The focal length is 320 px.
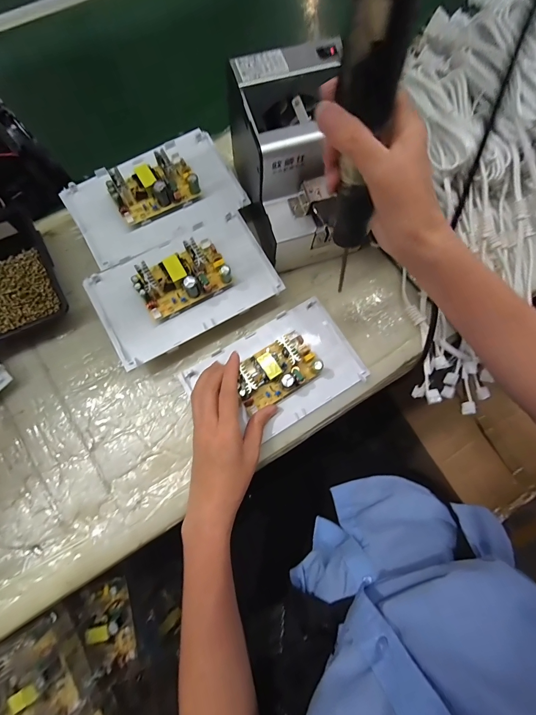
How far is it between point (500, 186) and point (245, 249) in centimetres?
33.8

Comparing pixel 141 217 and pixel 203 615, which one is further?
pixel 141 217

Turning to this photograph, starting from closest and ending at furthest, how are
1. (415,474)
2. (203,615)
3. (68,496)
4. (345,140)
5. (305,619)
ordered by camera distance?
1. (345,140)
2. (203,615)
3. (68,496)
4. (305,619)
5. (415,474)

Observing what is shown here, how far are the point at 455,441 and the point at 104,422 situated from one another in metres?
0.848

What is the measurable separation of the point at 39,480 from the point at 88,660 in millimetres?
240

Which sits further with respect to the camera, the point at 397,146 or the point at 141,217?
the point at 141,217

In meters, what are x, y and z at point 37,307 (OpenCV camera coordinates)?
(-0.279, -0.062, 0.382)

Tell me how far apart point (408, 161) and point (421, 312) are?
210 millimetres

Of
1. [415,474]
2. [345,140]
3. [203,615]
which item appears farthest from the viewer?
[415,474]

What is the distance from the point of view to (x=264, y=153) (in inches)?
11.65

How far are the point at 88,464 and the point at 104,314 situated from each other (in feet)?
0.552

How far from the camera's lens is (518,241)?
0.395m

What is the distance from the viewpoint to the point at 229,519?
1.034 feet

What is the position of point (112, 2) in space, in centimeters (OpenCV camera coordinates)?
(-33.5, -76.6, 65.6)

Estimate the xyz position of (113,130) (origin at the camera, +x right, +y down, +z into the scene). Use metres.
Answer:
(-0.391, -0.576, 0.780)

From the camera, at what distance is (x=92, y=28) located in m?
0.664

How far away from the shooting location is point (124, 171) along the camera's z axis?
0.375 m

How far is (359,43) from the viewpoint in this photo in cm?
19.2

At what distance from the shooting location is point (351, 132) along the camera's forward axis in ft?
0.729

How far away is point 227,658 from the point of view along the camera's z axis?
302 mm

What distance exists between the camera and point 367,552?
1.374 feet

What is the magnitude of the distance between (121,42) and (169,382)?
84.4 centimetres

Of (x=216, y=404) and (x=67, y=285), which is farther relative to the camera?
(x=67, y=285)
